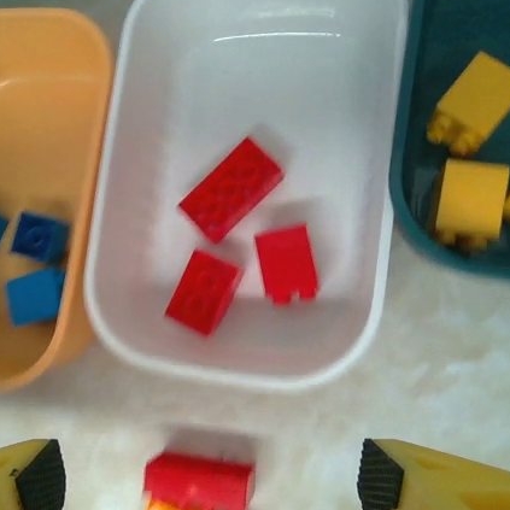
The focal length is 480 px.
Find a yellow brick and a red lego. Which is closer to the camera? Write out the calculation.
Yellow brick: pixel (487, 91), depth ≈ 25.5 cm
Red lego: pixel (248, 175), depth ≈ 29.8 cm
Compare the depths: 25.5 < 29.8
Answer: yellow brick
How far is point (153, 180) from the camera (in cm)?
32.6
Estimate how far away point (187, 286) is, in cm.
30.1
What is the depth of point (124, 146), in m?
0.290
